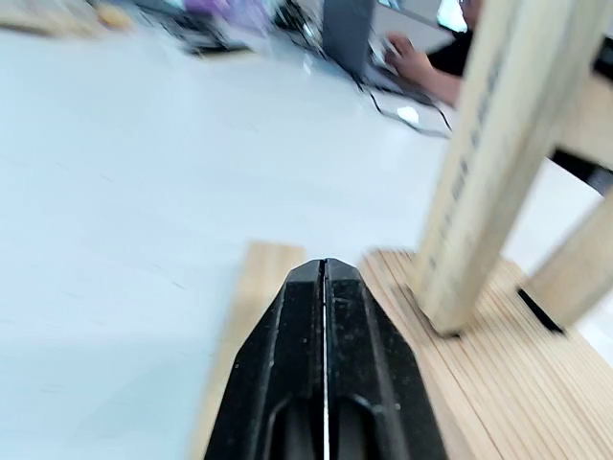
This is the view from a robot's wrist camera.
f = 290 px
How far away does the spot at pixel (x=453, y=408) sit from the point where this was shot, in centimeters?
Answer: 12.3
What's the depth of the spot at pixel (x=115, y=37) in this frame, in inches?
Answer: 16.2
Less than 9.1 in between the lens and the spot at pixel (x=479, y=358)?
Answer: yes
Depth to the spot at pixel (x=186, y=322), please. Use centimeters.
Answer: 13.8
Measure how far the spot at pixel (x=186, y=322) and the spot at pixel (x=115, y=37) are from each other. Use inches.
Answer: 19.2
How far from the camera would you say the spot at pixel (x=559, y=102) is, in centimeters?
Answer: 9.4
